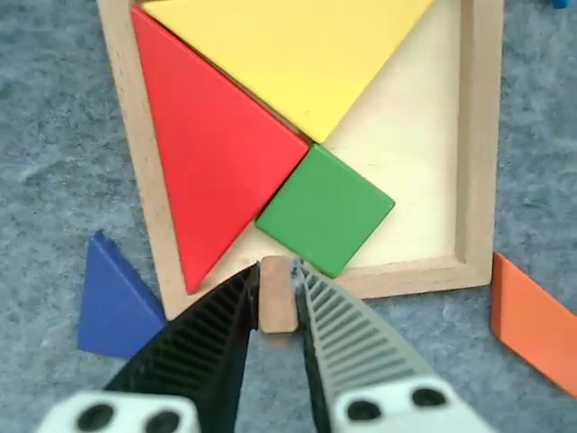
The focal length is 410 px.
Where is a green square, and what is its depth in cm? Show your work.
Pixel: (325, 208)
Endpoints: (284, 182), (364, 242)
Size in pixels = sqrt((364 - 284)^2 + (242 - 182)^2) = 100 px
Physical size: about 3.6 cm
Depth = focal length * physical size / size in pixels = 410 * 3.6 / 100 = 14.8 cm
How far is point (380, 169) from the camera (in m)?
0.14
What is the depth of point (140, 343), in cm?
15.4
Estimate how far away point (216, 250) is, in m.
0.14
